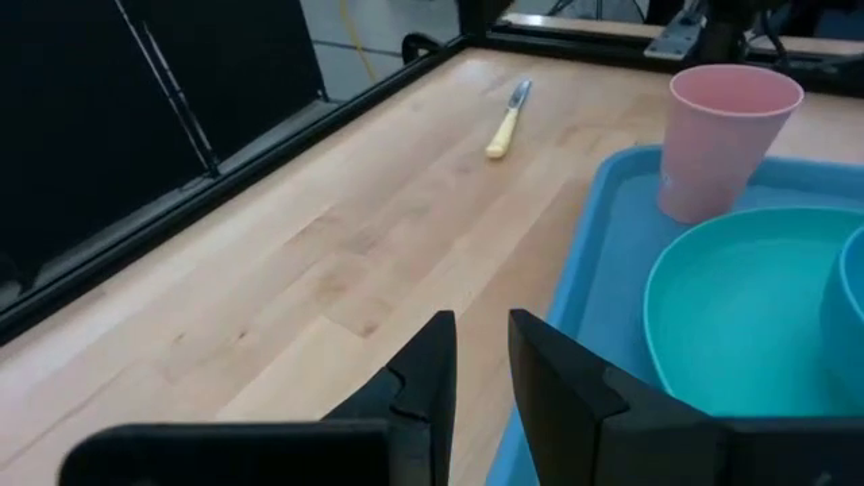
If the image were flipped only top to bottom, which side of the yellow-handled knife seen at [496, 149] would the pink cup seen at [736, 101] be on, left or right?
Right.
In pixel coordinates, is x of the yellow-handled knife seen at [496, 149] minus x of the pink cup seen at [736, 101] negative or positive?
Negative.
